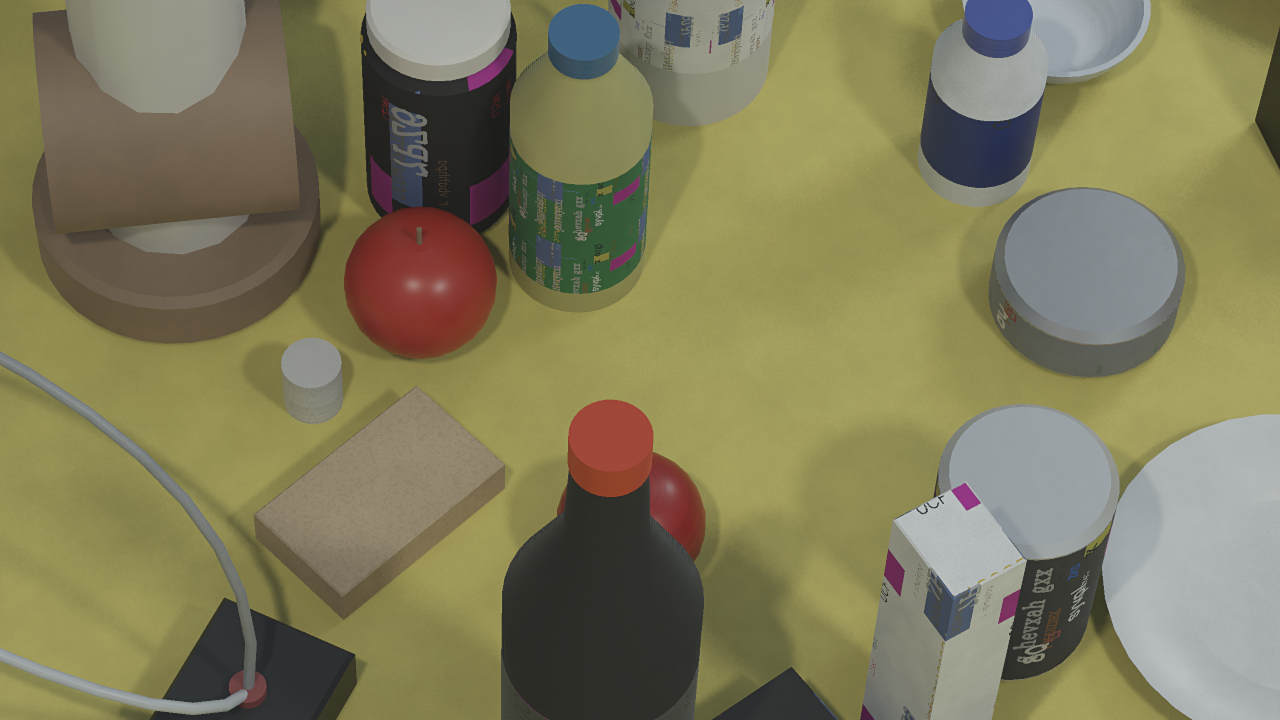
So how far away from us is the can seen at (1086, 282) in this picture? No need to be exact. Tell me briefly. About 6ft.
How far away from the viewer does pixel (567, 273) sit? No need to be exact. Tell me briefly. Depth: 6ft.
Depth estimate for pixel (873, 242), please. No need to be exact. Tell me briefly. 6ft.
depth of the box seen at (379, 502)
No need to be exact. Tell me briefly. Close to 6ft.
So is the bottle seen at (579, 166) further from the camera than 7ft, would you say? Answer yes or no. No
So how far away from us is pixel (268, 535) in this picture? No need to be exact. Tell me briefly. About 6ft.
